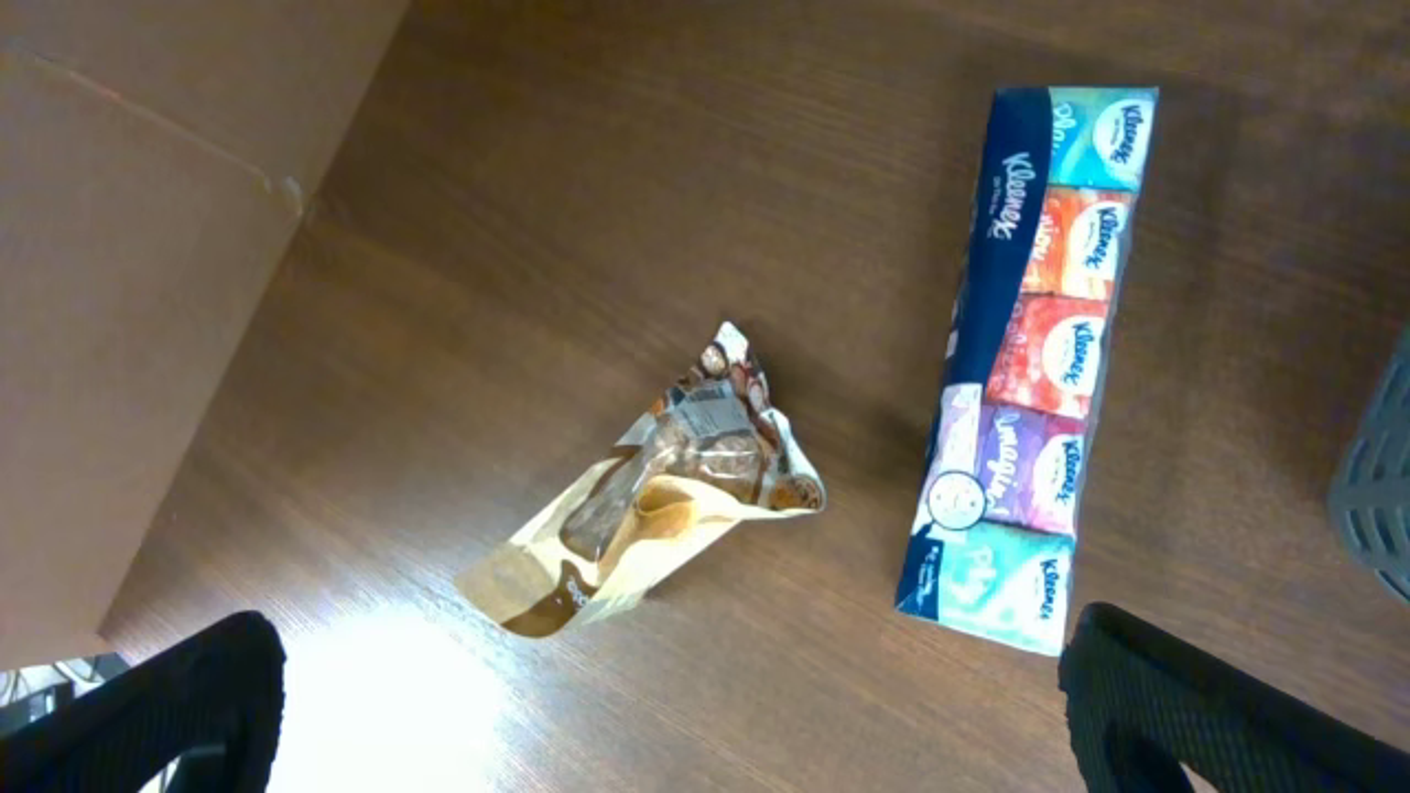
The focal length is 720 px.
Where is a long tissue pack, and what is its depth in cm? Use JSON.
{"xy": [985, 576], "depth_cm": 31.8}
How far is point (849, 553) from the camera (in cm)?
39.6
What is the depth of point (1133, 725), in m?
0.08
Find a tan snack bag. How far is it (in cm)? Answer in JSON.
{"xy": [708, 465], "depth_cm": 37.7}
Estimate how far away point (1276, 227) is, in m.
0.36
